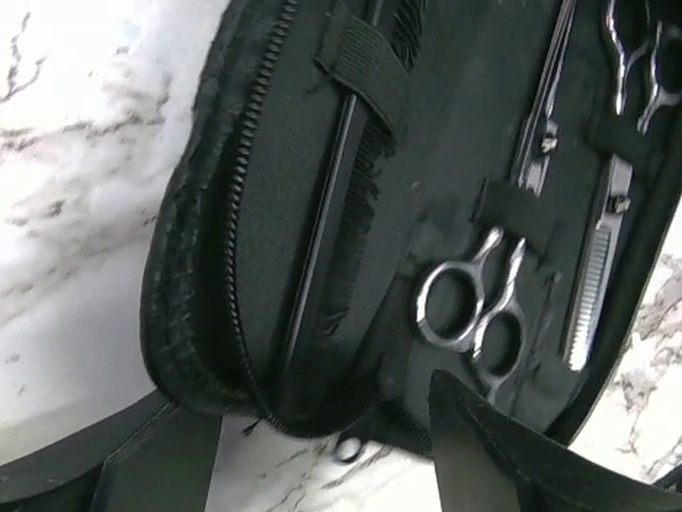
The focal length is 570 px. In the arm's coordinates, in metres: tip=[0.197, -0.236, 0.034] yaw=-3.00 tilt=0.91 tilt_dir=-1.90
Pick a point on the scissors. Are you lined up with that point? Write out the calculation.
Scissors: at (663, 40)
Going straight down, the gripper lands at: (289, 371)
Offset right in the image ≈ 0.149 m
Offset up in the image ≈ 0.114 m
Image right, in the arm's axes = (cos(yaw), sin(yaw)) = (cos(-3.00), sin(-3.00)) = (-0.990, -0.141)
Image up, in the arm's axes = (-sin(yaw), cos(yaw)) = (0.141, -0.990)
Move = offset right × image right + offset up × image up = 0.149 × (-0.990, -0.141) + 0.114 × (0.141, -0.990) = (-0.131, -0.134) m
Goal = tip + move = (0.197, -0.236) + (-0.131, -0.134) = (0.066, -0.370) m
Length of the move = √((-0.131)² + (-0.134)²) = 0.187 m
Lined up (within 0.02 m)? 0.187 ≥ 0.02, so no
